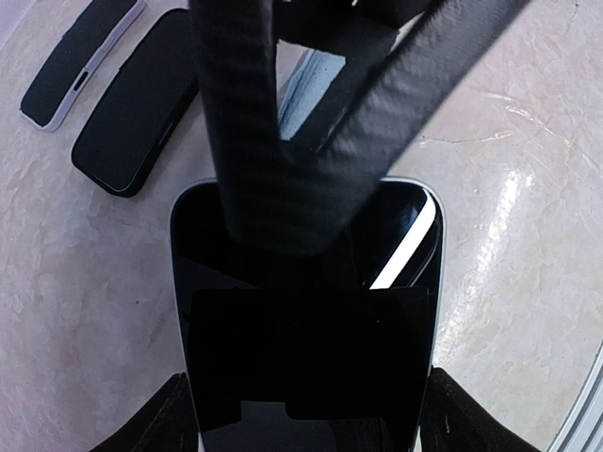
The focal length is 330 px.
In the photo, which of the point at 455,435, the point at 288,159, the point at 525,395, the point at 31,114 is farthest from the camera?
the point at 31,114

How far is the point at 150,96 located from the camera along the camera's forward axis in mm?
208

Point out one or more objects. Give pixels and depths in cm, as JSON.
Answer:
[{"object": "phone", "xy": [306, 320], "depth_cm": 8.4}]

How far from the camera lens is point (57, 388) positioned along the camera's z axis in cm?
19.8

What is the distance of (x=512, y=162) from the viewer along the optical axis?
0.192 metres

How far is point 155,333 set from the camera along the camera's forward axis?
0.198 metres

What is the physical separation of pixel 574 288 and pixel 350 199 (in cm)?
23.1

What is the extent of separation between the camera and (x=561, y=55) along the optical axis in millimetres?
199

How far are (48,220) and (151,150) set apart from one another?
116 millimetres

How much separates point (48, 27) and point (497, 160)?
1.516ft

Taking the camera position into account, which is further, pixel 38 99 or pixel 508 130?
pixel 38 99

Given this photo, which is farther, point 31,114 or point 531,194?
point 31,114

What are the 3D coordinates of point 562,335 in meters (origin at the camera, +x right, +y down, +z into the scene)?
(0.182, 0.076, 0.174)

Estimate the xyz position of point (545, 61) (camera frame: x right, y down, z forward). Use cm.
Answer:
(20.1, -13.6, 19.9)

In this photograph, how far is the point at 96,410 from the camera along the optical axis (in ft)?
0.636

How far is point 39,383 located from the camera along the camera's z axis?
0.200 metres

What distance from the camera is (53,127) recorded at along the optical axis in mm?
222

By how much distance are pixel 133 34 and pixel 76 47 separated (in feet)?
0.192
